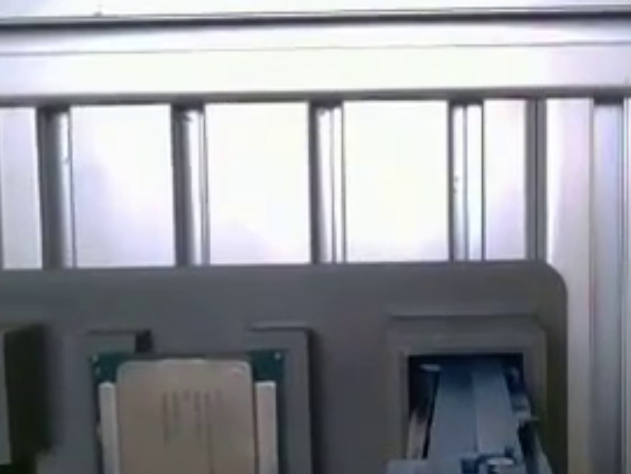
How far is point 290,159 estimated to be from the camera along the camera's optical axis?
0.266 m

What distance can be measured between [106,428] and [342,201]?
8.9 cm

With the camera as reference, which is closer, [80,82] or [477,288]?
[477,288]

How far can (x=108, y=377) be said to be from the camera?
0.836 ft

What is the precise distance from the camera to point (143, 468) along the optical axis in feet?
0.824

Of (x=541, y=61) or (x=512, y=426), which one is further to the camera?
(x=541, y=61)

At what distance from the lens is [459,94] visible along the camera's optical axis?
0.260 metres

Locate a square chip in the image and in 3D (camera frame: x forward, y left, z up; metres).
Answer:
(188, 435), at (0.249, 0.034, -0.053)

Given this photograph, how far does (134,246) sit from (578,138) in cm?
12.9

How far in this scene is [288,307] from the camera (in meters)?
0.259

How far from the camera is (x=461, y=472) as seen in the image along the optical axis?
0.140 m

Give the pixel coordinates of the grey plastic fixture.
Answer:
(326,304)

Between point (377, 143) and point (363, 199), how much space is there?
1.6 centimetres

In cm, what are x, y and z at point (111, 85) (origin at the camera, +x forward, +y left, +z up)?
(27.2, 5.7, 4.3)

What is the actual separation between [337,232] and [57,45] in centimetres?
9.6

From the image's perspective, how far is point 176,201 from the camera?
0.270 m

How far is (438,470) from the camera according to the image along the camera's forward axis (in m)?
0.141

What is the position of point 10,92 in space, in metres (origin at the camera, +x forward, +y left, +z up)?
(0.276, 0.086, 0.041)

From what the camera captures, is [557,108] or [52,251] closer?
[557,108]
